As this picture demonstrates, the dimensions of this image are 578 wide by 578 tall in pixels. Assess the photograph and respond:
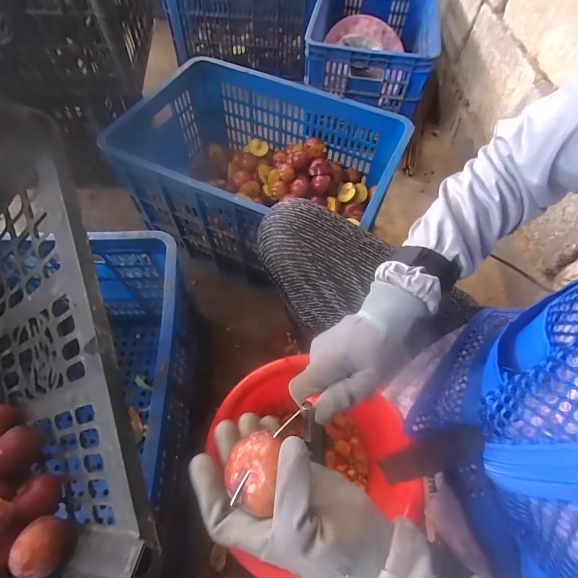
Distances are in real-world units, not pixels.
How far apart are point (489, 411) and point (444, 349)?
19.2 cm

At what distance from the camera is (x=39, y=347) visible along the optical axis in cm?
41.6

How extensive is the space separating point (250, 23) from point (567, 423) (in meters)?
1.468

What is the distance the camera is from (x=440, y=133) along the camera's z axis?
1.107m

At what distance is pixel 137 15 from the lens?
80.7cm

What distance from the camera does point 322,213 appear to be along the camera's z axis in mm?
389

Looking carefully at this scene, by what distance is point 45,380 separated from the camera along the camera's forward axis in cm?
41.0

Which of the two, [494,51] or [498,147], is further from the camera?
[494,51]

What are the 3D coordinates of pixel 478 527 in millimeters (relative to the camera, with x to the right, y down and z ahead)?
(163, 205, 290)

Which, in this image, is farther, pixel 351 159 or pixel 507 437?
pixel 351 159

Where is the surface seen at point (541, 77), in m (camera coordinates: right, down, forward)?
(0.537, -0.449, 0.717)

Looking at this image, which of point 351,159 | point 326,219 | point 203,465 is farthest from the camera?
point 351,159

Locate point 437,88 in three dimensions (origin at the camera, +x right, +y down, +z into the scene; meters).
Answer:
(0.493, -0.667, 1.119)

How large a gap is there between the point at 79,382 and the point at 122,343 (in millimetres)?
410

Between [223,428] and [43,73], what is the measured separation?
88.3 centimetres

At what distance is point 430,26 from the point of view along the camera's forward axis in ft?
3.094

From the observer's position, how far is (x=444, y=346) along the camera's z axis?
1.244 feet

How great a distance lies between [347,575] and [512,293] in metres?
0.808

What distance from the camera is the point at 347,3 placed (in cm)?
116.5

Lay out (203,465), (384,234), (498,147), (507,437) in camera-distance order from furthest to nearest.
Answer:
(384,234) > (498,147) > (203,465) > (507,437)

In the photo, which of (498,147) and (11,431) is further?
(11,431)

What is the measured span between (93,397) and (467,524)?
0.376m

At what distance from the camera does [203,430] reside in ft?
2.224
